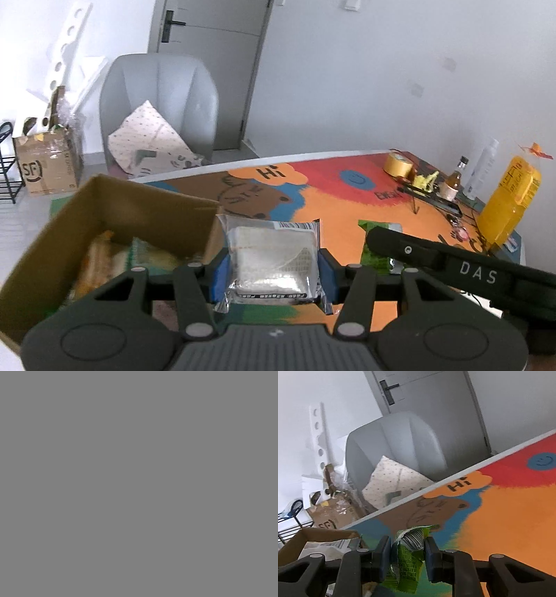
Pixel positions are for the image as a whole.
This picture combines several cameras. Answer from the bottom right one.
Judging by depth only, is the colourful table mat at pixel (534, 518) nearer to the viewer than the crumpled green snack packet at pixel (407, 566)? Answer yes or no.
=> no
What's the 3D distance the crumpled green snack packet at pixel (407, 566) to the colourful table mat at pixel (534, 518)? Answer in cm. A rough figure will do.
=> 29 cm
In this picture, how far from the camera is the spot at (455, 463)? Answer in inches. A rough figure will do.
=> 85 in
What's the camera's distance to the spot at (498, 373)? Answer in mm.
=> 1383 mm
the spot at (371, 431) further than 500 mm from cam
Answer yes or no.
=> yes
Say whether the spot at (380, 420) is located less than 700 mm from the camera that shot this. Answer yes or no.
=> no
